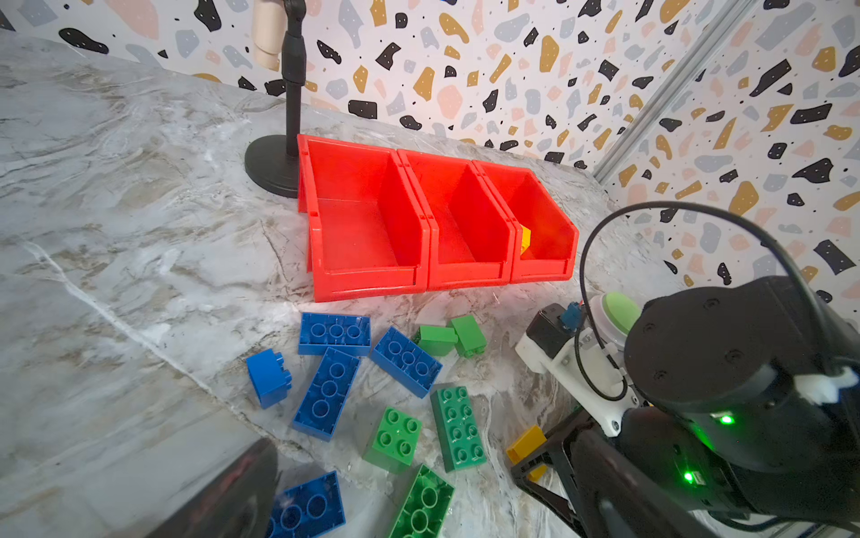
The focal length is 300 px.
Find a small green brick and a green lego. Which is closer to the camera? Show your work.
Small green brick: pixel (461, 445), depth ≈ 26.3 cm
Green lego: pixel (422, 512), depth ≈ 22.1 cm
Compare the depths: 22.1 < 26.3
Closer: green lego
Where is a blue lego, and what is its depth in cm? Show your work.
Position in the image: (398, 355)
Edges: (379, 341), (433, 383)
Apparent size = sqrt((433 - 379)^2 + (383 - 341)^2) = 68 px
Physical size ≈ 6.5 cm
Depth = focal length * physical size / apparent size = 300 * 6.5 / 68 = 28.7 cm
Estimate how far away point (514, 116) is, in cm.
67.9
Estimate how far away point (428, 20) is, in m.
0.511
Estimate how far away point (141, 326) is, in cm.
24.9
